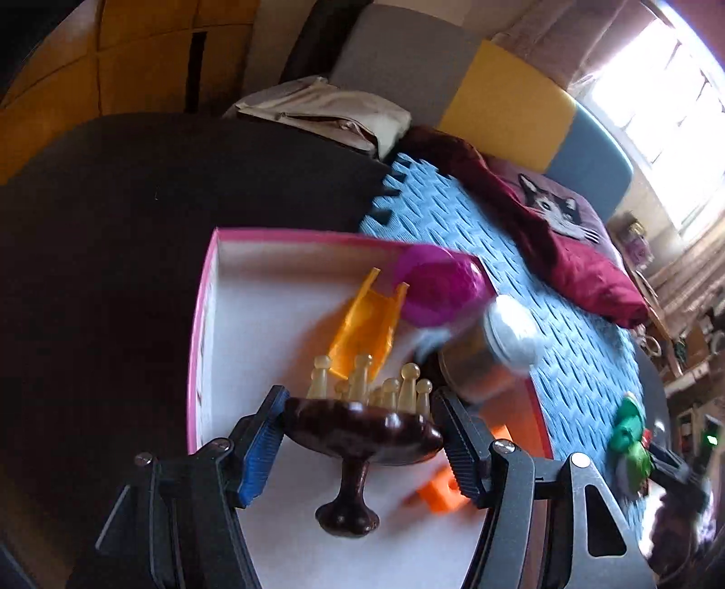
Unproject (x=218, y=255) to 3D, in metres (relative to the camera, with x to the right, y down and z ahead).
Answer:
(-0.081, -0.035, 0.143)

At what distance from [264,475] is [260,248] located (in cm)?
12.0

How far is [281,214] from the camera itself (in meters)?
0.218

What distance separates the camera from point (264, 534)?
0.308 ft

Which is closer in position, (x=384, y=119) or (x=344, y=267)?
(x=344, y=267)

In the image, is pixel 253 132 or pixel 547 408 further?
pixel 253 132

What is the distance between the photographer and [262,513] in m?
0.099

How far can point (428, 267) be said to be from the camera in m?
0.160

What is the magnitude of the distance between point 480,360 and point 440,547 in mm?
109

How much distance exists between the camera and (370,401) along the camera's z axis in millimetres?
97

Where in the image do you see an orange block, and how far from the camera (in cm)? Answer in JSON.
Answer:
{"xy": [442, 492], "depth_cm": 11.0}

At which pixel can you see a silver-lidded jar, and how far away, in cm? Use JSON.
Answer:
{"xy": [494, 354], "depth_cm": 11.4}

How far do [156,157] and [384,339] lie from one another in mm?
338

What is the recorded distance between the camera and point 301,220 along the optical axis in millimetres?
219

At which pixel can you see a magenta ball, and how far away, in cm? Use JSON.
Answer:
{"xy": [440, 286], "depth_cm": 15.5}

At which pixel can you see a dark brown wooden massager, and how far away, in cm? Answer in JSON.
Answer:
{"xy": [363, 433], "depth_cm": 7.8}

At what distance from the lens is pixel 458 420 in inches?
3.38

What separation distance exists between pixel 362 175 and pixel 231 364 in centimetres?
24.7

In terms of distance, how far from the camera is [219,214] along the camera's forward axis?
202mm

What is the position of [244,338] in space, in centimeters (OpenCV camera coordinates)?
(-6.2, 1.2, 14.1)

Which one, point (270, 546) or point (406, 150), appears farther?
point (406, 150)
